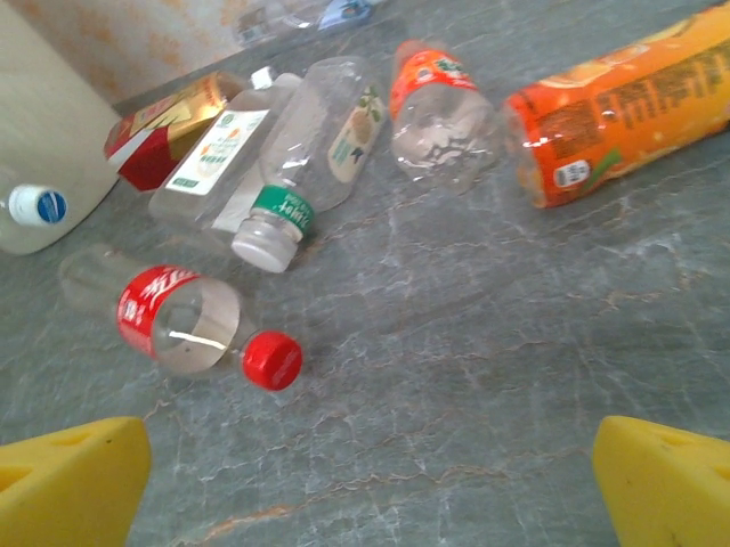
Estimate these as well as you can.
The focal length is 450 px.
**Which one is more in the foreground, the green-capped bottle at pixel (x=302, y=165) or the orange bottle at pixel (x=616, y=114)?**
the orange bottle

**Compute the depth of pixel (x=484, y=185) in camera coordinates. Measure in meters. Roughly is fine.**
0.28 meters

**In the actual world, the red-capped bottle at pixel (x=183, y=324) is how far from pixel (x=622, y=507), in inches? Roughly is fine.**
9 inches

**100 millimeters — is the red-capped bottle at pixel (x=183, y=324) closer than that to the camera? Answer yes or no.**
no

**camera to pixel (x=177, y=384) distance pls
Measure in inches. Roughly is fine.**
12 inches

